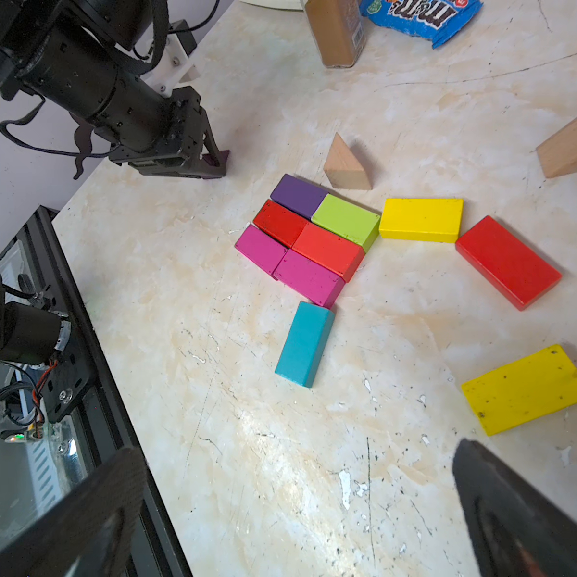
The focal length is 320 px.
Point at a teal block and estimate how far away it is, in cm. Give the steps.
Location: (297, 365)
Endpoints: (287, 337), (323, 350)
Span in pixels = sqrt((323 - 287)^2 + (350 - 337)^2) = 38 px
Real span: about 3.2 cm
Distance from the camera = focal length * real span / span in pixels = 320 * 3.2 / 38 = 26.9 cm
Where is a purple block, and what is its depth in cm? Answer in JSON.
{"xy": [300, 195], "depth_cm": 32.5}
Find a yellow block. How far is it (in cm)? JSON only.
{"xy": [541, 383], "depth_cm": 19.2}
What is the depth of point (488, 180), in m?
0.264
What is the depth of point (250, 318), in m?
0.316
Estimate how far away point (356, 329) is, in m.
0.268
